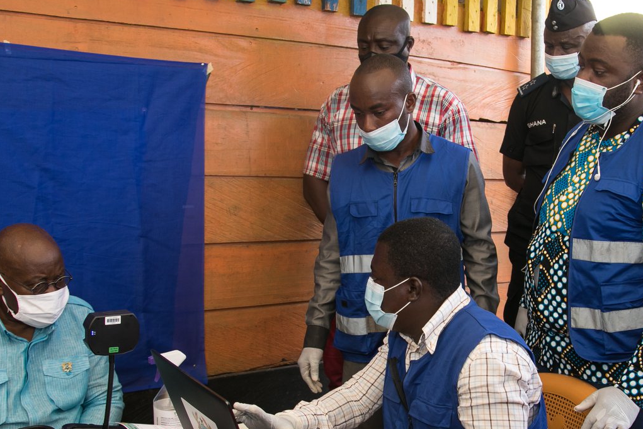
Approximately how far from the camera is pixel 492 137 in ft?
13.0

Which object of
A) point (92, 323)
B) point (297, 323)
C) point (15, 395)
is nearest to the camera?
point (92, 323)

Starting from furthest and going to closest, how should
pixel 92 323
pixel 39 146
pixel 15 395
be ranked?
pixel 39 146 > pixel 15 395 > pixel 92 323

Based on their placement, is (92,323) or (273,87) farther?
(273,87)

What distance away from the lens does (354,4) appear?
11.6 ft

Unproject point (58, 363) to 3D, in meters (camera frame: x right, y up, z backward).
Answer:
(-0.80, -0.46, -2.41)

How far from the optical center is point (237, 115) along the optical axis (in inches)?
131

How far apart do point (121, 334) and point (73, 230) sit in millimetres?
1313

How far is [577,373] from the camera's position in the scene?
7.13 ft

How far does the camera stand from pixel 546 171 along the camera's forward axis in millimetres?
3187

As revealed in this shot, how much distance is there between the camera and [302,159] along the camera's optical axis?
3.49 metres

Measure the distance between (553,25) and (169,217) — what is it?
1.75m

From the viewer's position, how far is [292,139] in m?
3.46

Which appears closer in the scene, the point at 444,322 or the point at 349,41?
the point at 444,322

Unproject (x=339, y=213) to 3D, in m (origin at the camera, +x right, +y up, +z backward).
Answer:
(0.07, 0.00, -2.74)

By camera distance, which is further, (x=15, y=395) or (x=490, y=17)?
(x=490, y=17)

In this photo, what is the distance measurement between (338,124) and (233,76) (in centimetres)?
49

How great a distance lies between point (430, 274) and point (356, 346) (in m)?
0.83

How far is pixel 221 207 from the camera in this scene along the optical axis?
3321 millimetres

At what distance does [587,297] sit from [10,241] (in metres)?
1.69

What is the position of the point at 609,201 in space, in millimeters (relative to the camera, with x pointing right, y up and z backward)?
(802, 36, -2084)

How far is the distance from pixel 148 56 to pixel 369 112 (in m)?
1.02

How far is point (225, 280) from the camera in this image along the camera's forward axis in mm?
3346
